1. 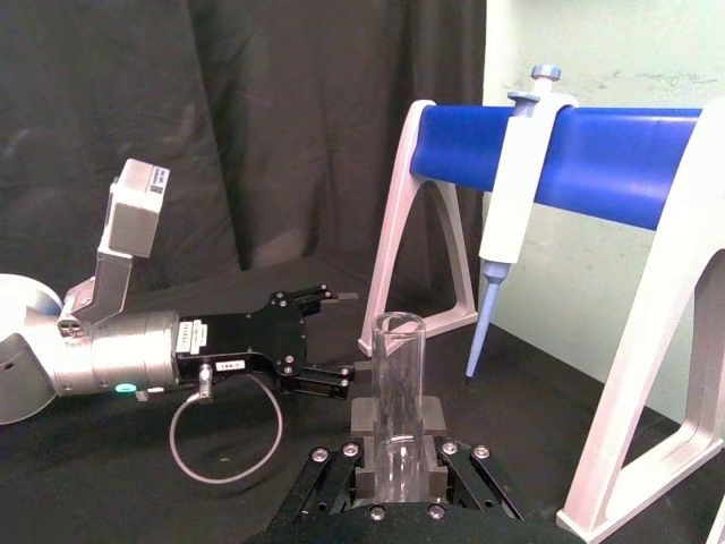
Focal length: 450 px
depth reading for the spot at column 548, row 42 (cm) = 71
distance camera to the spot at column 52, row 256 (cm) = 63
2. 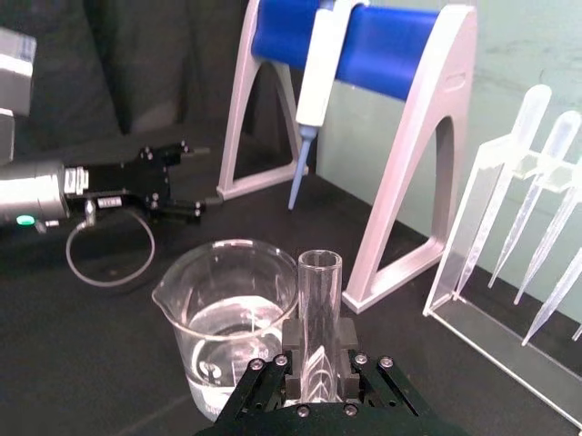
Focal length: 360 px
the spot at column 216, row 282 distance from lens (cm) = 29
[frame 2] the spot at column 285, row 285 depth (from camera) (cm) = 27
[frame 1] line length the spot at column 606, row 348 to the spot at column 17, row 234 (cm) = 94
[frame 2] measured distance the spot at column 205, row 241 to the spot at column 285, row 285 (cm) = 22
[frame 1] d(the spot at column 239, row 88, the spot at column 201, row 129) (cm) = 9
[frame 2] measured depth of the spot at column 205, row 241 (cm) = 47
